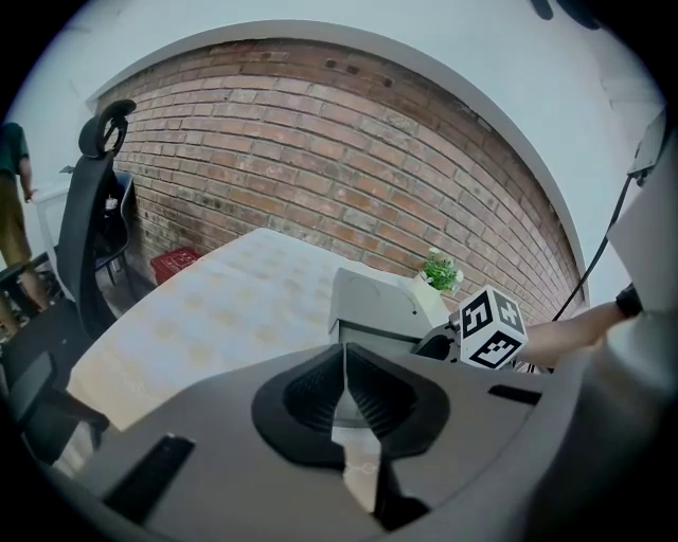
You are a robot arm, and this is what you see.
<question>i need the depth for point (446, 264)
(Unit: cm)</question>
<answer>about 48.8 cm</answer>
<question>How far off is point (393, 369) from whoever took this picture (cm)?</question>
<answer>about 7.1 cm</answer>
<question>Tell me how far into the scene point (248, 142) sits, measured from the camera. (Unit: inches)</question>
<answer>about 16.4 in</answer>
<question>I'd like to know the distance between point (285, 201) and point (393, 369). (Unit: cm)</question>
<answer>about 56.3 cm</answer>
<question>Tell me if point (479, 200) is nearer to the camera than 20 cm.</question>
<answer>no</answer>
